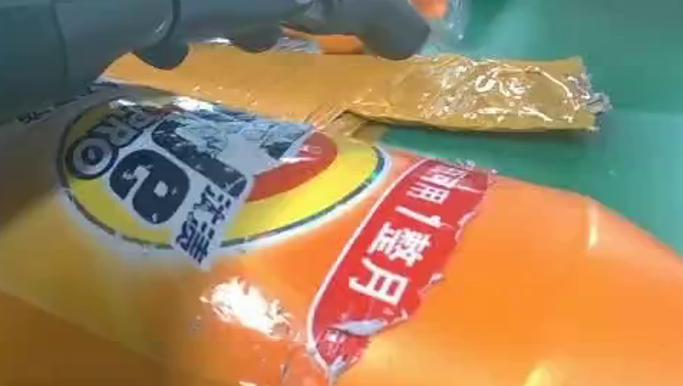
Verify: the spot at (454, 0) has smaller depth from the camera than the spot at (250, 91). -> no
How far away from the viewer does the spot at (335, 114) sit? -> The spot at (335, 114) sits about 31.6 cm away.
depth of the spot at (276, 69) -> Roughly 39.0 cm.
